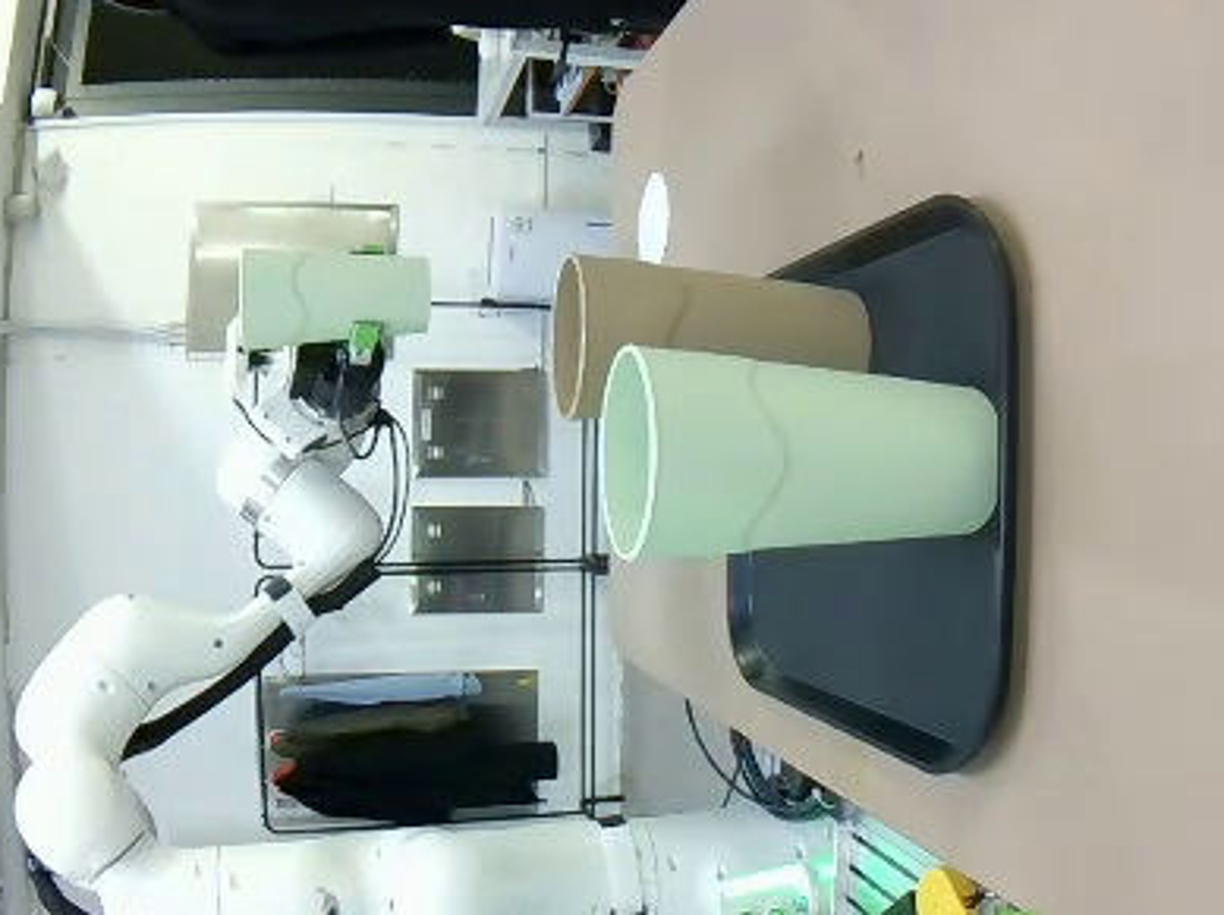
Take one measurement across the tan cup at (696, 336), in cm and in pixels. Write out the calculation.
Real span ≈ 16.7 cm
Edges: (555, 336), (870, 336)
Span in the image = 870 − 555 = 315 px
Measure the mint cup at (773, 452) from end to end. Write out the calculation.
Real span ≈ 17.1 cm
Edges: (602, 452), (999, 452)
Span in the image = 999 − 602 = 397 px
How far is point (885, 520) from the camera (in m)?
0.46
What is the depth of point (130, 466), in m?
4.00
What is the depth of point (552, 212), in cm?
428.1
